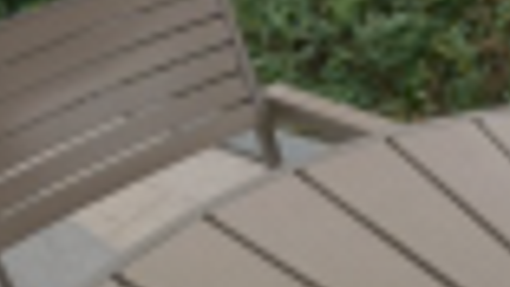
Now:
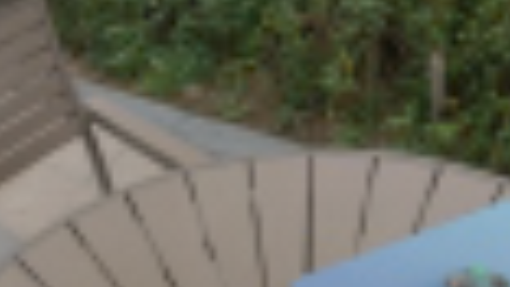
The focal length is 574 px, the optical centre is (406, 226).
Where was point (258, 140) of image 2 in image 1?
hidden
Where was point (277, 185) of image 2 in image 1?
out of view
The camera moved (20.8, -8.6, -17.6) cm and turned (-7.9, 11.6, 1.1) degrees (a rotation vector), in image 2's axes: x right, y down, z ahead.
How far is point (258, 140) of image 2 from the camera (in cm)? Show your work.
Same point in image 1: hidden, so can't triangulate
Depth: about 186.5 cm
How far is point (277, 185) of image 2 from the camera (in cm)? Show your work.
Same point in image 1: out of view, so can't triangulate
Depth: about 59.9 cm
